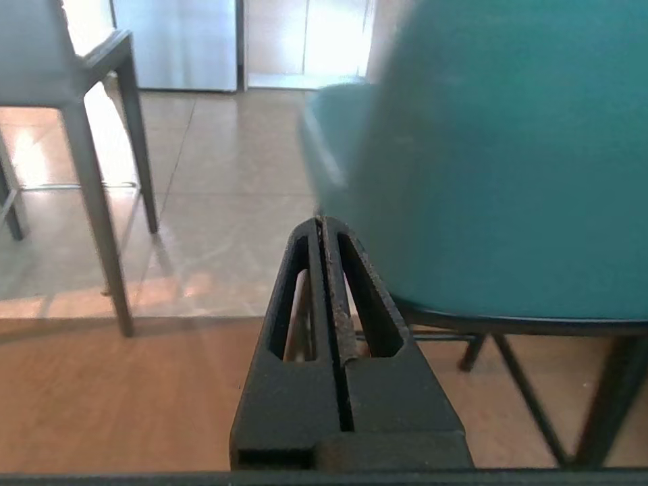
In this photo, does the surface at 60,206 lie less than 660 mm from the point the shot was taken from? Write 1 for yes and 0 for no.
0
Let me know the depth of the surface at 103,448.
~777 mm
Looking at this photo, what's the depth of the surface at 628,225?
~293 mm
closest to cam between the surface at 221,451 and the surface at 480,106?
the surface at 480,106
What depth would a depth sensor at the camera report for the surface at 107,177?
~1593 mm
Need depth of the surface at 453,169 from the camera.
~267 mm
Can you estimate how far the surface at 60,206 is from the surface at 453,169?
~1483 mm
